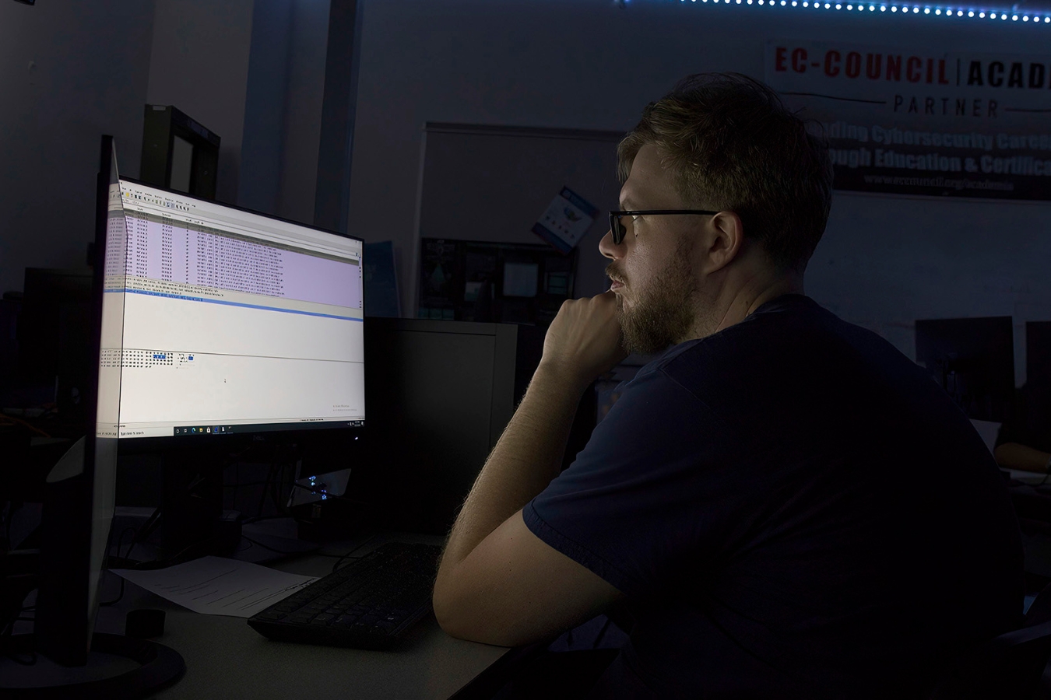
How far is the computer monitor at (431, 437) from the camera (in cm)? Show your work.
Edges: (441, 320), (441, 532)
True size ≈ 39.0 cm
Size in the image = 532 − 320 = 212 px
Focal length ≈ 770 px
Depth = focal length × true size / size in the image = 770 × 39.0 / 212 = 141.7 cm
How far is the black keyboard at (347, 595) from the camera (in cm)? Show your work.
Edges: (268, 638), (441, 546)
True size ≈ 21.8 cm
Size in the image = √((441 − 268)² + (638 − 546)²) = 196 px
Depth = focal length × true size / size in the image = 770 × 21.8 / 196 = 85.6 cm
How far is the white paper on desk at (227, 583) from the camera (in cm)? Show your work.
Edges: (112, 570), (290, 595)
True size ≈ 22.5 cm
Size in the image = √((290 − 112)² + (595 − 570)²) = 180 px
Depth = focal length × true size / size in the image = 770 × 22.5 / 180 = 96.2 cm
